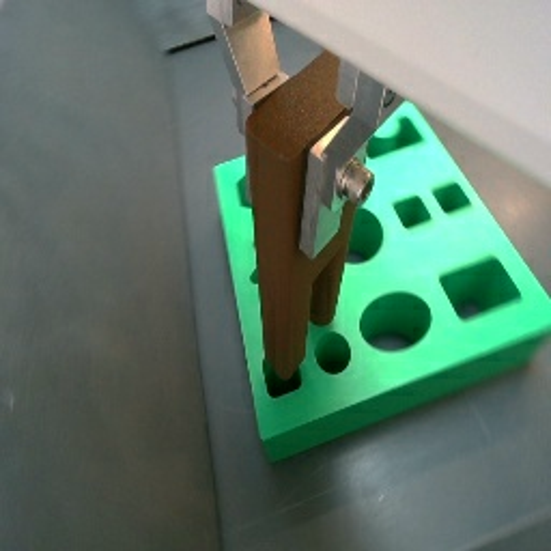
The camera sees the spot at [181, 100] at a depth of 53.2 cm.
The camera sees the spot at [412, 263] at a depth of 28.2 cm.
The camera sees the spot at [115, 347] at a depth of 26.1 cm.
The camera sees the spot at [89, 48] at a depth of 42.8 cm.
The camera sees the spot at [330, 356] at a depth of 28.1 cm.
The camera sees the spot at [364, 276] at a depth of 28.1 cm.
